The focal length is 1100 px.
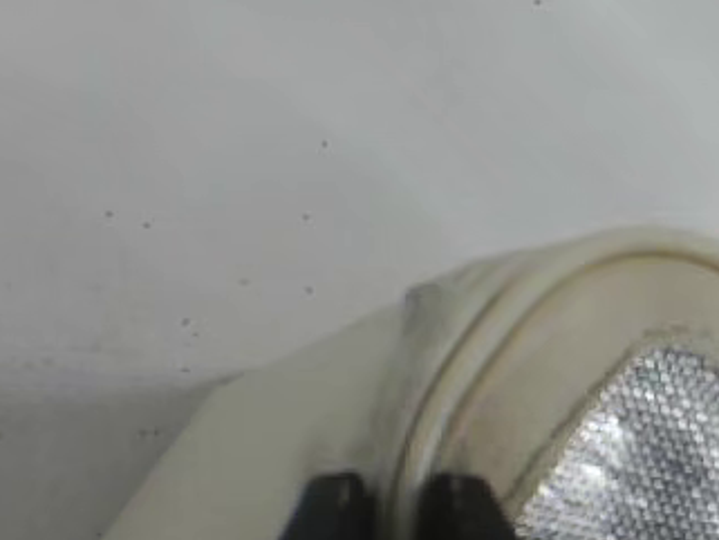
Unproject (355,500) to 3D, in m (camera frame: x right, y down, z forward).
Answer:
(0.000, 0.023, 0.110)

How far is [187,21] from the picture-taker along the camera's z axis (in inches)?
11.53

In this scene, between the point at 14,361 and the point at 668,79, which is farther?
the point at 668,79

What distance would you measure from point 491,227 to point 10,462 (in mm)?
140

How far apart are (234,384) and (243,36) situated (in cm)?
9.5

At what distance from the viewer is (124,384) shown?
10.58 inches

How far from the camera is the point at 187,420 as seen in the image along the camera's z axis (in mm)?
271

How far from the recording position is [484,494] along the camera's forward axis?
0.111 metres

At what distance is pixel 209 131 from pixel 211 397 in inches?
2.78

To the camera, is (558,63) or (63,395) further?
(558,63)

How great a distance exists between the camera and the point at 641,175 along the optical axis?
0.325 m

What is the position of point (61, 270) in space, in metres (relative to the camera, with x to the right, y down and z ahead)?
(-0.073, 0.000, 0.270)

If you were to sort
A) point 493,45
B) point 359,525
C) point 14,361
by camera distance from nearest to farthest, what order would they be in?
point 359,525
point 14,361
point 493,45

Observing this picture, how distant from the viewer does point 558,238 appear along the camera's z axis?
0.312 metres

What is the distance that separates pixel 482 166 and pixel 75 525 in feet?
0.473

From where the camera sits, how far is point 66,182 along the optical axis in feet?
0.902

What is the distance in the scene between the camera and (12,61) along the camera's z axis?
27.8 centimetres
